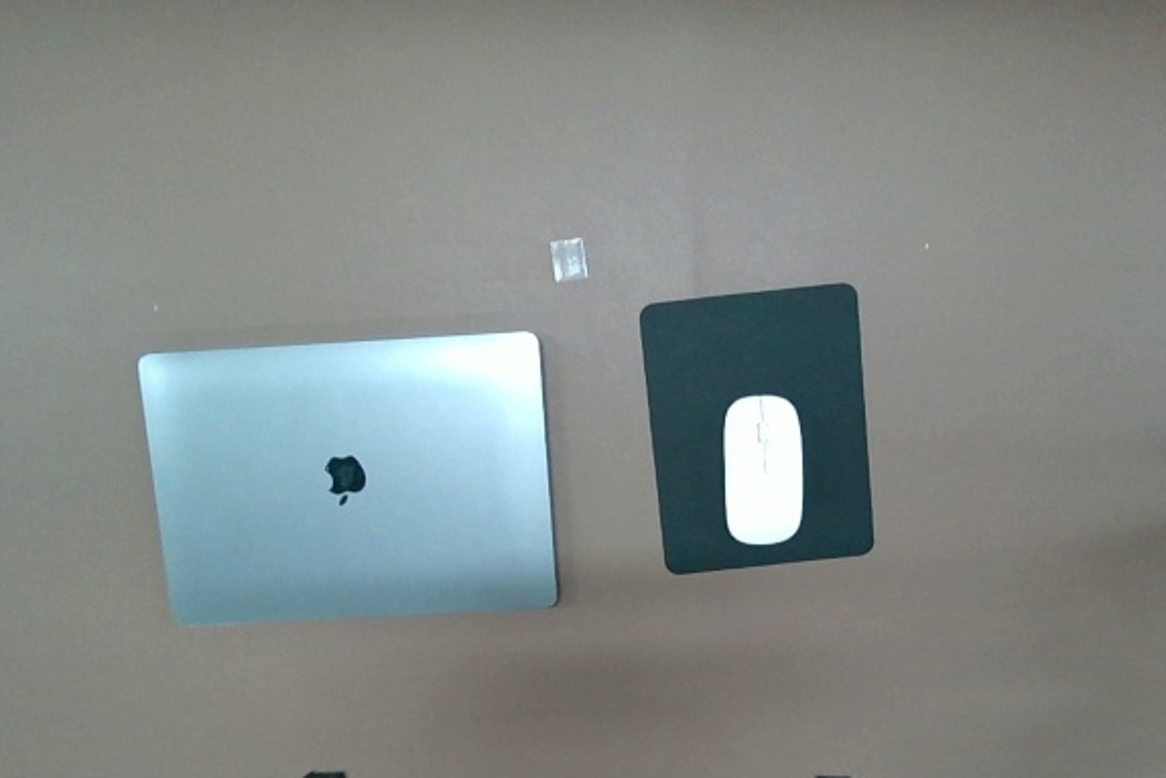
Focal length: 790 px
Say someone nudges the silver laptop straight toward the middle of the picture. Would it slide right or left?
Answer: Right.
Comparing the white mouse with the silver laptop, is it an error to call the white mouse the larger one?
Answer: Yes.
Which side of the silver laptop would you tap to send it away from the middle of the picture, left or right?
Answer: Right.
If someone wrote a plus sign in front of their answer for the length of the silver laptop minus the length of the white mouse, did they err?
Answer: No.
